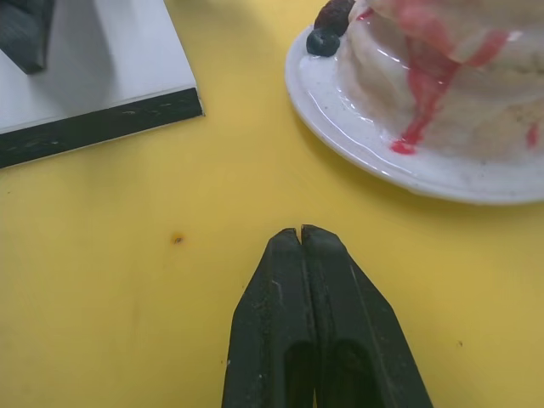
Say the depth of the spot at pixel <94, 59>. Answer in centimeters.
12.0 centimeters
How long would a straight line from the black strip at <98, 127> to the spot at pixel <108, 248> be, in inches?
1.8 inches
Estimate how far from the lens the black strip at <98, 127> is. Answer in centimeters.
11.4 centimeters
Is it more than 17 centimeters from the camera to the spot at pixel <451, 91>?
No
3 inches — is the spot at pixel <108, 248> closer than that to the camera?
No
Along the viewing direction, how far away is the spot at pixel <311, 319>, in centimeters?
6.3 centimeters
